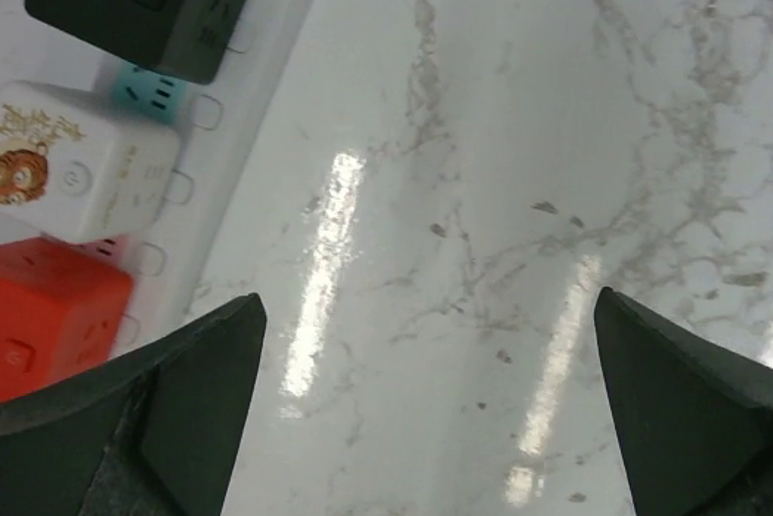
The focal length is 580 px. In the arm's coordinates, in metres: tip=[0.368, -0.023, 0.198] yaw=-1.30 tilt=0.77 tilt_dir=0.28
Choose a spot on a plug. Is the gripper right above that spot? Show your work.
Plug: pixel (76, 164)
Going straight down, the gripper lands at: (433, 230)
Gap right in the picture ≈ -0.146 m
Gap up in the picture ≈ 0.038 m
Picture right, in the arm's axes = (cos(yaw), sin(yaw)) = (cos(-1.30), sin(-1.30)) = (0.267, -0.964)
Picture up, in the arm's axes = (-sin(yaw), cos(yaw)) = (0.964, 0.267)
Move = gap right * picture right + gap up * picture up = -0.146 * (0.267, -0.964) + 0.038 * (0.964, 0.267) = (-0.002, 0.151) m
New position = tip + move = (0.368, -0.023) + (-0.002, 0.151) = (0.366, 0.128) m
Length of the move = sqrt((-0.002)^2 + 0.151^2) = 0.151 m
Lined up (within 0.02 m)? 0.151 >= 0.02, so no
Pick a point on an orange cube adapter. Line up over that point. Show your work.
Orange cube adapter: pixel (39, 308)
Going straight down, the gripper lands at: (433, 230)
Gap right in the picture ≈ -0.170 m
Gap up in the picture ≈ -0.024 m
Picture right, in the arm's axes = (cos(yaw), sin(yaw)) = (cos(-1.30), sin(-1.30)) = (0.267, -0.964)
Picture up, in the arm's axes = (-sin(yaw), cos(yaw)) = (0.964, 0.267)
Move = gap right * picture right + gap up * picture up = -0.170 * (0.267, -0.964) + (-0.024) * (0.964, 0.267) = (-0.069, 0.157) m
New position = tip + move = (0.368, -0.023) + (-0.069, 0.157) = (0.299, 0.134) m
Length of the move = sqrt((-0.069)^2 + 0.157^2) = 0.171 m
Lined up before the move (within 0.02 m)? 0.171 >= 0.02, so no
